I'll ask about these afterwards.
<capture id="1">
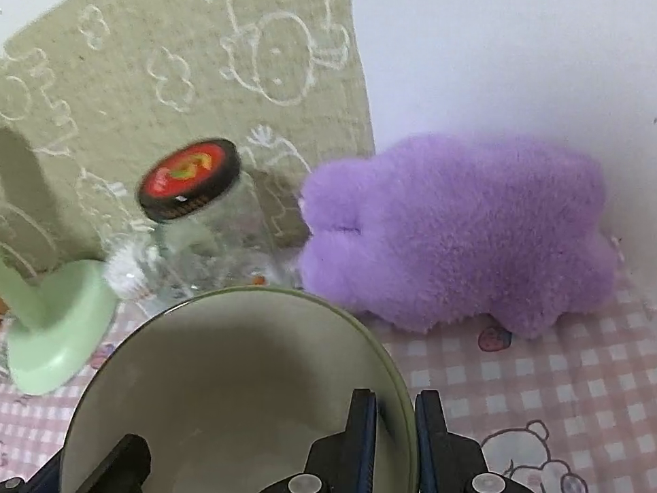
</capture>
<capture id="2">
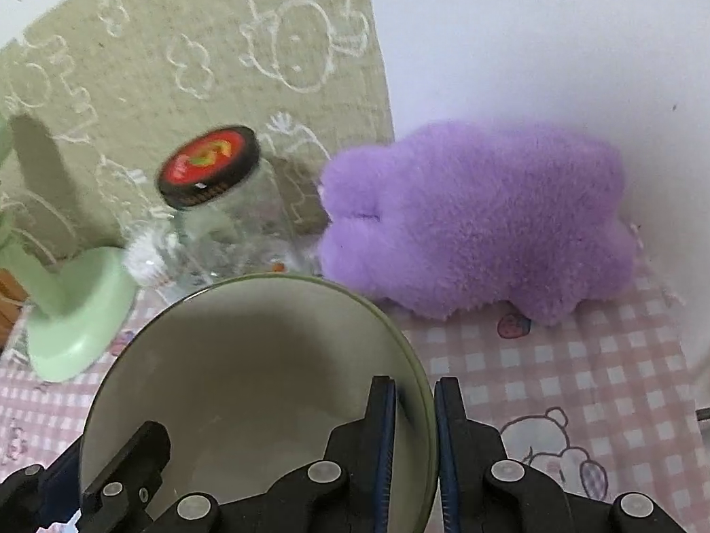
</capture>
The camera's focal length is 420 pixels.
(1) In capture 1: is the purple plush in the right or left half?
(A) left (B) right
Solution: B
